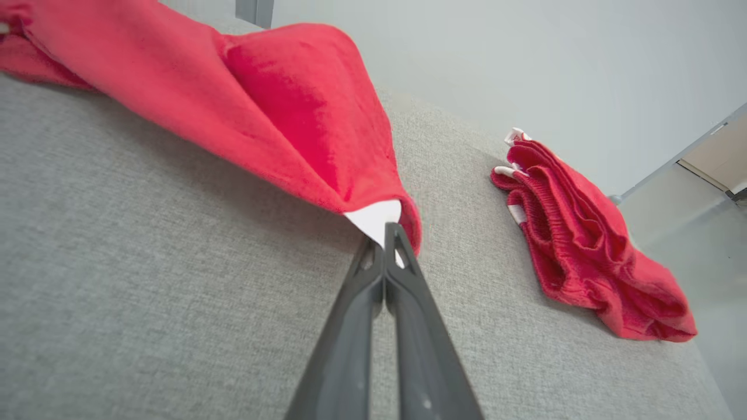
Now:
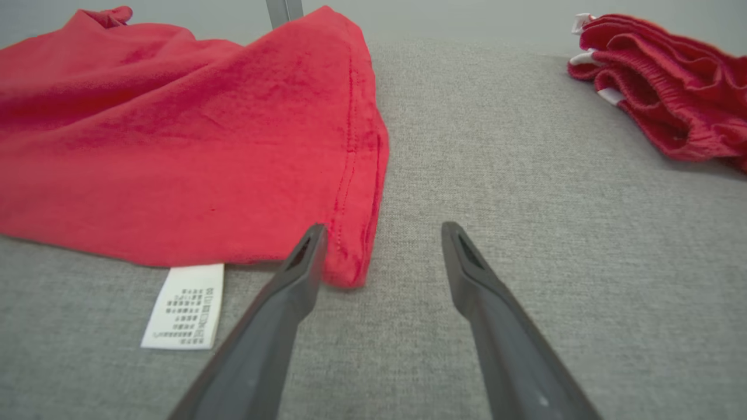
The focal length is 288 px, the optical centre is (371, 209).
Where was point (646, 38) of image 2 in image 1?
[558, 179]
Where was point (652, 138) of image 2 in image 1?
[536, 269]
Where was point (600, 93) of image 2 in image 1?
[509, 207]
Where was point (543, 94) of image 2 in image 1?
[463, 195]
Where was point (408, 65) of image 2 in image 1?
hidden
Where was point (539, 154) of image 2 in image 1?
[438, 264]
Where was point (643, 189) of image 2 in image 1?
[514, 322]
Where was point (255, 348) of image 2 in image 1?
on the gripper
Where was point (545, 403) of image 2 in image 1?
on the gripper
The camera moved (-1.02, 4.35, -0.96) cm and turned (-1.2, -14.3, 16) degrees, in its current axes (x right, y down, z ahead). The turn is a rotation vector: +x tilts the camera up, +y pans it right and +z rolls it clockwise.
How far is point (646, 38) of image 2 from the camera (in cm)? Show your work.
Same point in image 1: (558, 179)
Lens distortion: too large to triangulate
Depth ≈ 17.8 cm
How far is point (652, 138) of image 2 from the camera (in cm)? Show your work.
Same point in image 1: (536, 269)
Lens distortion: too large to triangulate
Depth ≈ 17.6 cm
